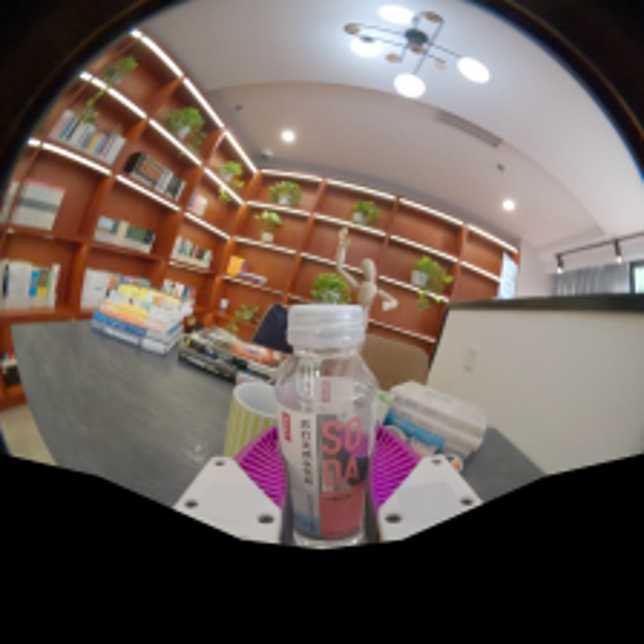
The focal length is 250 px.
The bottle near 326,389 is at a depth of 0.09 metres.
The shelves near 173,188 is at a depth of 1.54 metres.
Depth-wise, of the spot at 412,343 and the worktop near 116,389, the nearer is the worktop near 116,389.
The additional distance from the camera to the spot at 409,222, beyond the spot at 409,481, is 2.43 metres.
